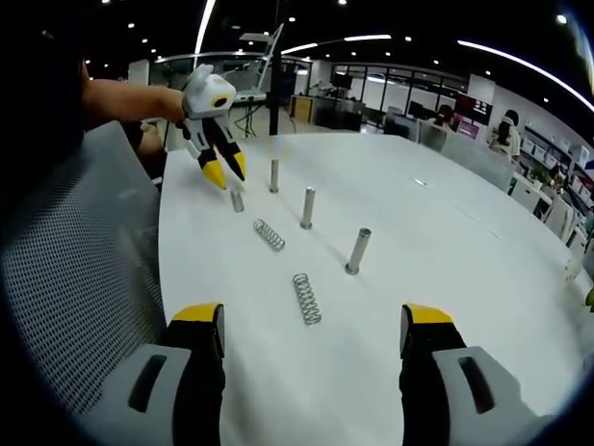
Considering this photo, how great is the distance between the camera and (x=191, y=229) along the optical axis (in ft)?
0.852

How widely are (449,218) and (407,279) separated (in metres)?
0.234

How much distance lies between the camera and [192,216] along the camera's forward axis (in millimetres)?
284

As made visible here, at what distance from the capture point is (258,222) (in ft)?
0.921

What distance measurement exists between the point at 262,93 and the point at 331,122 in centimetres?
424.9

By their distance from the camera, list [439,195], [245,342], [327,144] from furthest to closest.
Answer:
1. [327,144]
2. [439,195]
3. [245,342]

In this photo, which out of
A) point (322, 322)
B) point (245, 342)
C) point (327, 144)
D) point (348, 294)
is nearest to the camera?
point (245, 342)

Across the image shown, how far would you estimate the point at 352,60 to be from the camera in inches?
167.53

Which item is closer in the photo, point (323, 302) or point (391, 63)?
point (323, 302)

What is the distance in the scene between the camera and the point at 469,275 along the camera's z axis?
21.0 centimetres

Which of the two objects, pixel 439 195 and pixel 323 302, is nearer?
pixel 323 302

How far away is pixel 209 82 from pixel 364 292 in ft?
1.136

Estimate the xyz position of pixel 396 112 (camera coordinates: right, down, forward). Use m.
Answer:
(2.293, -2.589, 3.859)

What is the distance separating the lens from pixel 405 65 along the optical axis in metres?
3.478

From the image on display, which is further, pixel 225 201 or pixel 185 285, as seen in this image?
pixel 225 201

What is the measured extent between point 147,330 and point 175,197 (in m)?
0.248

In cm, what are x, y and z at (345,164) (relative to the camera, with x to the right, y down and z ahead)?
(12.5, -15.3, 50.8)

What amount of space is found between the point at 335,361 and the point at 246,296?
10.3cm

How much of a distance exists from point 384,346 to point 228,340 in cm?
13.7

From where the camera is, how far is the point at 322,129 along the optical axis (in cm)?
398.1

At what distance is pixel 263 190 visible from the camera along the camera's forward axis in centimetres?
36.0

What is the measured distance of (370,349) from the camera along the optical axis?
146 mm

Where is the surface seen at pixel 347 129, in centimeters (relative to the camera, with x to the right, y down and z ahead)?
(113.8, -215.2, 426.3)
